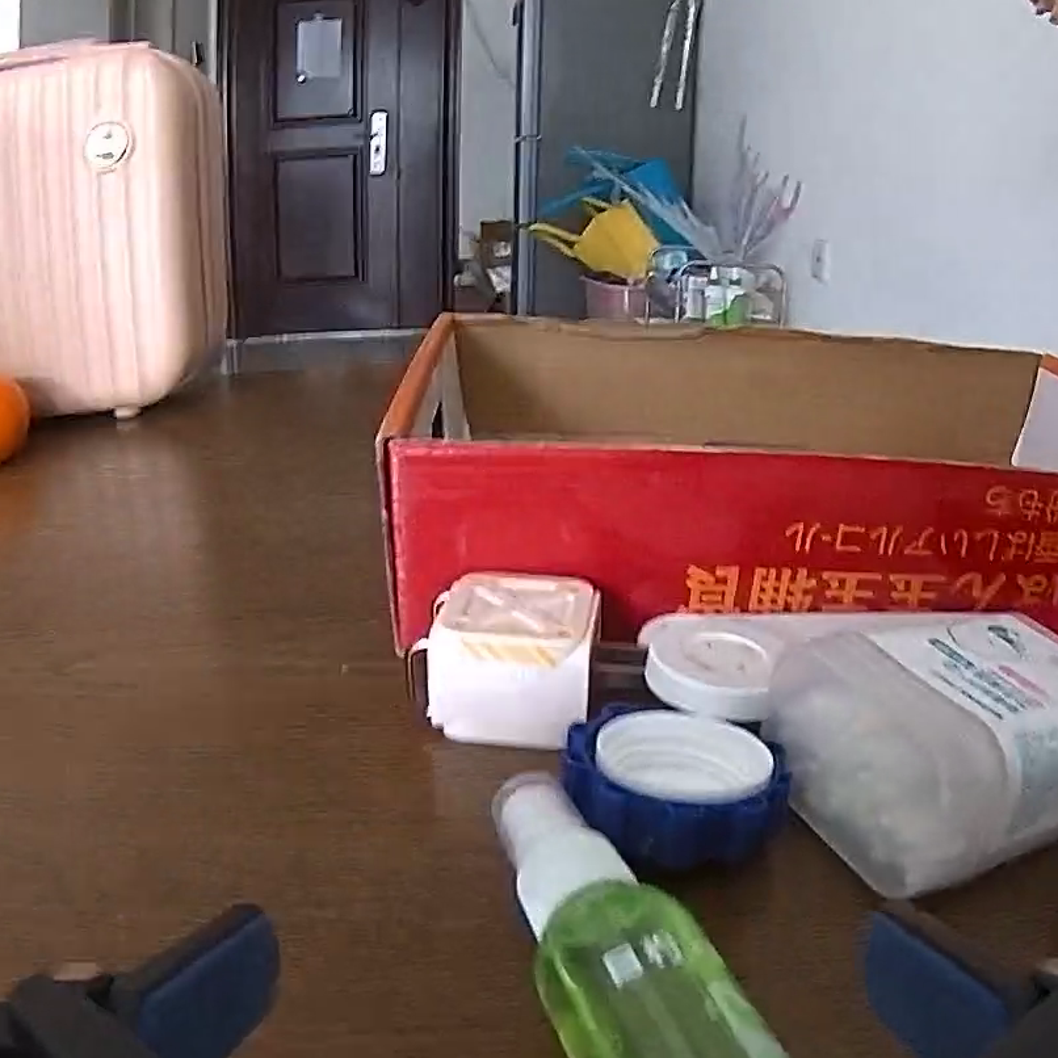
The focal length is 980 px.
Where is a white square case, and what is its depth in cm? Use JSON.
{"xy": [515, 659], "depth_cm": 25.2}
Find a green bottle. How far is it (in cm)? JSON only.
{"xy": [659, 1020], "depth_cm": 14.8}
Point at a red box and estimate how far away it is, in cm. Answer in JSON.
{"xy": [843, 534], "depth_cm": 28.7}
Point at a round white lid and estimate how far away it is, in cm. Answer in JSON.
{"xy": [718, 672], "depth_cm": 25.2}
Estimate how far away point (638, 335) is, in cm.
47.1
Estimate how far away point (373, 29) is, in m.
3.878
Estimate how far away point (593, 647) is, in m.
0.260
